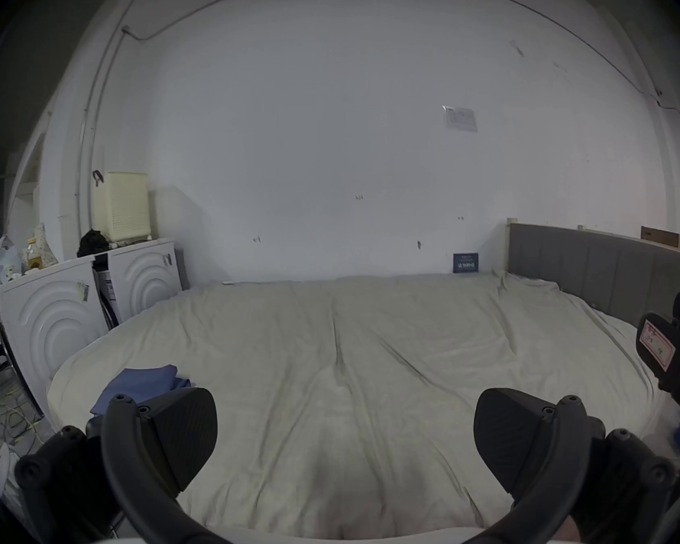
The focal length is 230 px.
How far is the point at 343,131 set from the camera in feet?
3.868

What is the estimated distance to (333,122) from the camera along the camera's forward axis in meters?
1.169

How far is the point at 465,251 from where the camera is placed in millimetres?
1274

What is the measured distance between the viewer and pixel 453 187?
3.936 ft

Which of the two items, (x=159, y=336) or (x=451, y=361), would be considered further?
(x=159, y=336)

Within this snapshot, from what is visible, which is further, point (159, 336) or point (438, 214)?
point (438, 214)

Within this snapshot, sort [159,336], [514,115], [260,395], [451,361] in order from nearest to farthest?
[260,395]
[451,361]
[159,336]
[514,115]

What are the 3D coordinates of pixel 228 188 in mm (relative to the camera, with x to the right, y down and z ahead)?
(-707, -533, 1301)

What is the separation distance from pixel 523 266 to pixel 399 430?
1.160m

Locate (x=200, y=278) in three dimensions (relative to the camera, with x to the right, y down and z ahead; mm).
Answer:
(-994, 39, 1453)

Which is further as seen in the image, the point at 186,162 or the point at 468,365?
the point at 186,162

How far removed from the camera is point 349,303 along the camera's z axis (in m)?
0.886

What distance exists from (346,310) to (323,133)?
101.9 centimetres

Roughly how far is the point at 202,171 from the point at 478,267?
1.910 m

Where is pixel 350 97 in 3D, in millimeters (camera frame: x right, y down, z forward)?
(60, -1043, 1121)

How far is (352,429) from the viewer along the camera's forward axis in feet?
1.074

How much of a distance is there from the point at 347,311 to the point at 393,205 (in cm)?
74.2

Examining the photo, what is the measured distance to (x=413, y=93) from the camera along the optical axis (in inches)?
42.62

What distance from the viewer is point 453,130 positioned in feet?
3.665

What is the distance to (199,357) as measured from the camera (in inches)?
20.93

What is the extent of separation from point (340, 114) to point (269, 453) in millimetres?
1494

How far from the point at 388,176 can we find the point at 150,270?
4.878 ft

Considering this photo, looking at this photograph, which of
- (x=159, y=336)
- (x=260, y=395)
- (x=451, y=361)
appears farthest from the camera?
(x=159, y=336)
